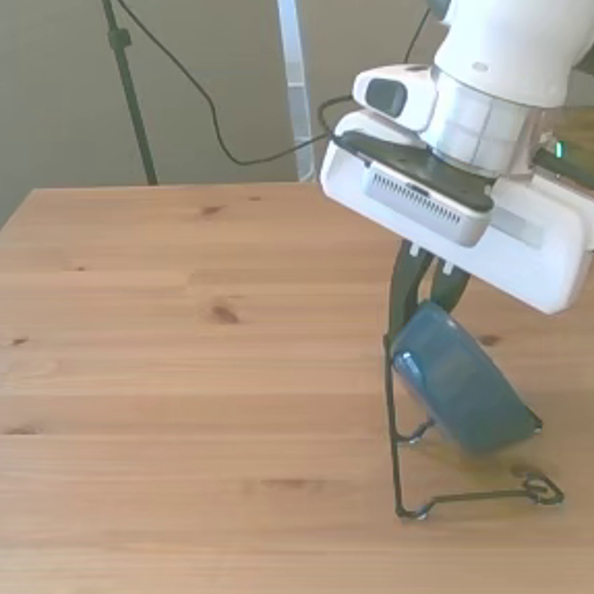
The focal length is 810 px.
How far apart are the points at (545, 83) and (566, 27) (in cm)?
3.5
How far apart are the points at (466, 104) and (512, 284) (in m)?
0.125
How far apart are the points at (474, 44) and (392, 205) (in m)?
0.134
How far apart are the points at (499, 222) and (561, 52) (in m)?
0.116
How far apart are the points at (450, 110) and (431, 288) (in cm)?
13.9
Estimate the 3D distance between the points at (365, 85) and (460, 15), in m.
0.083
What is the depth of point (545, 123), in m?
0.502
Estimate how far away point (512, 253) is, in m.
0.530
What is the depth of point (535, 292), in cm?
52.9
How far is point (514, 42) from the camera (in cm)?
47.0
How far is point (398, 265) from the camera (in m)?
0.586
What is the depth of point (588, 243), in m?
0.513
